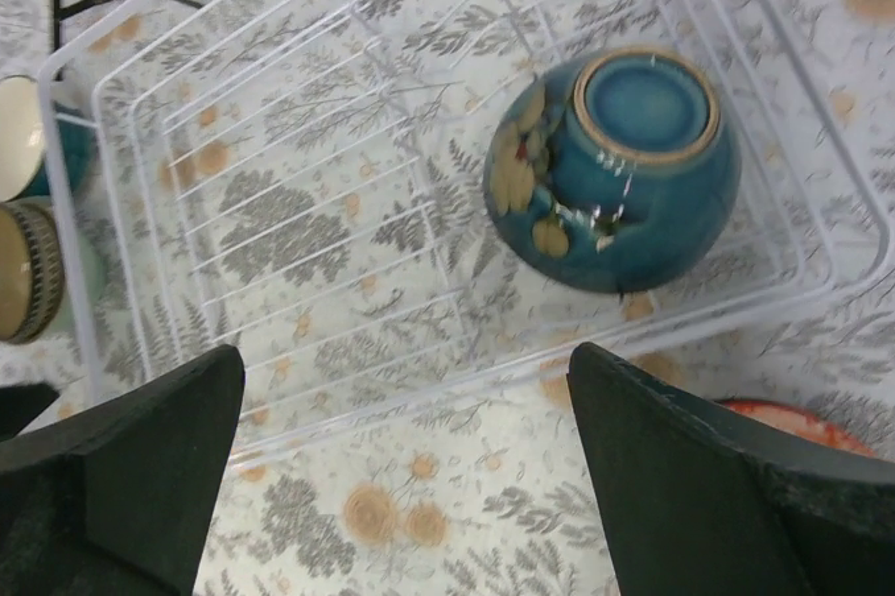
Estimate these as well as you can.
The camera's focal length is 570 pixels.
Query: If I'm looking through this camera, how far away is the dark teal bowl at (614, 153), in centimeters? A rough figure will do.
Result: 23 cm.
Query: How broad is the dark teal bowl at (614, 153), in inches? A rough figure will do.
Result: 4 in.
